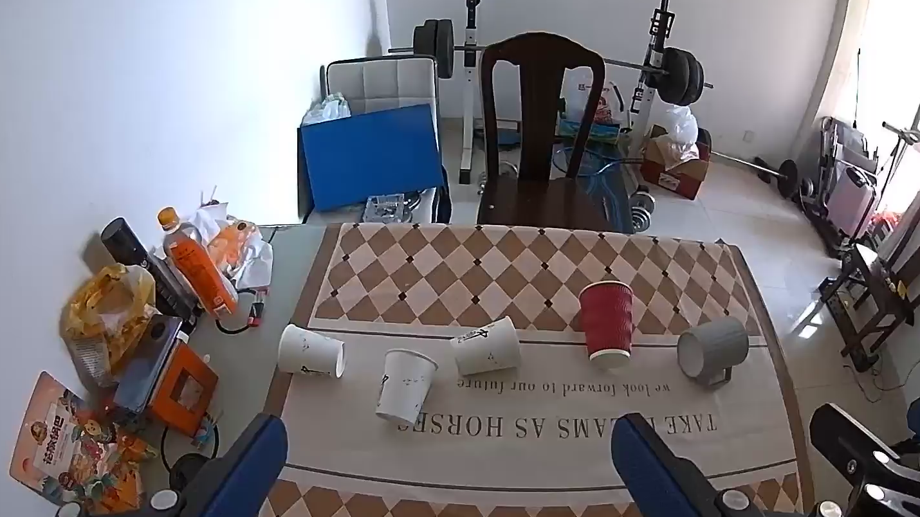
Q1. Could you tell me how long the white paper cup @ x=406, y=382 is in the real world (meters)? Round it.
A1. Probably 0.10 meters.

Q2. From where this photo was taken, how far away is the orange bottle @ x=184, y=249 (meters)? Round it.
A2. About 0.51 meters from the camera.

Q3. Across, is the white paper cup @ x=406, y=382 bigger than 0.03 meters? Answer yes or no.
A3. yes

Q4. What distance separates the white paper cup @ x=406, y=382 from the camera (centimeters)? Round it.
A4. That's 51 centimeters.

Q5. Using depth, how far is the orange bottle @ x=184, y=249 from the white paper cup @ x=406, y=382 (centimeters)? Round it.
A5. Roughly 40 centimeters.

